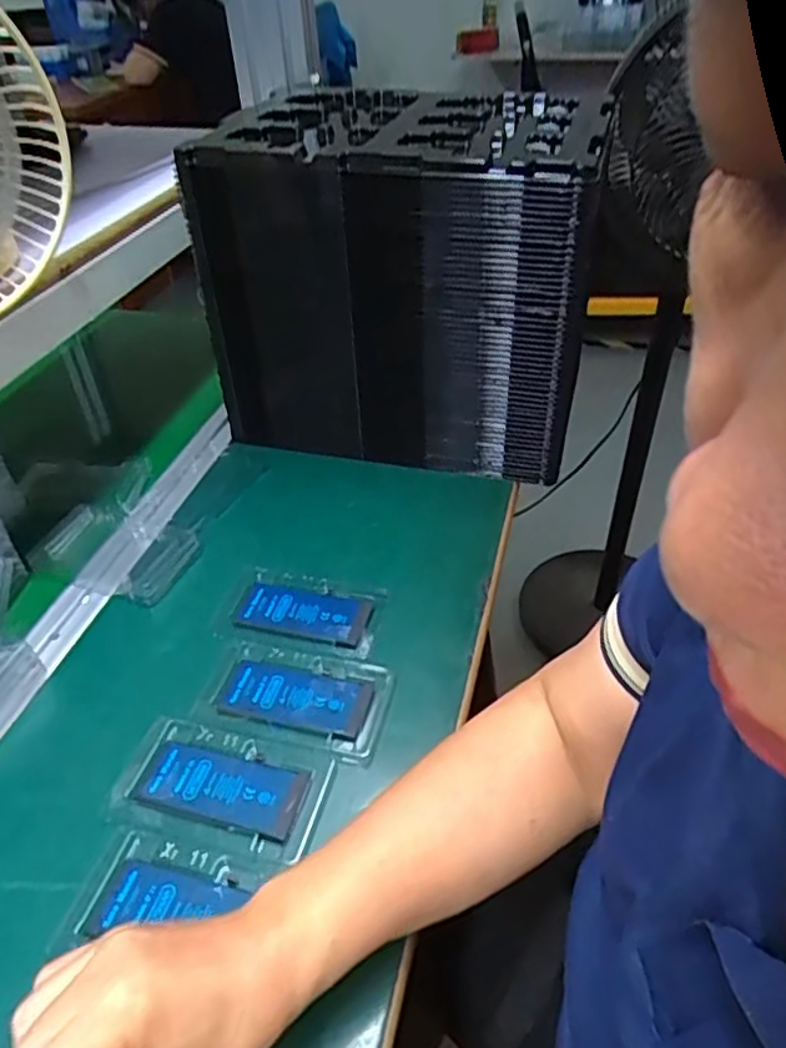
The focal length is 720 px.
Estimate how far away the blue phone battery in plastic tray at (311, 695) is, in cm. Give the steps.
Opposite edges: (228, 666), (381, 719)
Actual size: about 11.2 cm
Size in pixels = sqrt((381 - 228)^2 + (719 - 666)^2) = 162 px
Distance from the camera = focal length * actual size / size in pixels = 720 * 11.2 / 162 = 49.8 cm
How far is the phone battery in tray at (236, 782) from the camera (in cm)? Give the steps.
Opposite edges: (127, 766), (320, 815)
Actual size: about 12.4 cm
Size in pixels = sqrt((320 - 127)^2 + (815 - 766)^2) = 199 px
Distance from the camera = focal length * actual size / size in pixels = 720 * 12.4 / 199 = 44.9 cm
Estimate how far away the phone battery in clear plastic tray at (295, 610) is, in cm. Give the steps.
Opposite edges: (239, 601), (368, 625)
Actual size: about 10.2 cm
Size in pixels = sqrt((368 - 239)^2 + (625 - 601)^2) = 131 px
Distance from the camera = focal length * actual size / size in pixels = 720 * 10.2 / 131 = 56.1 cm
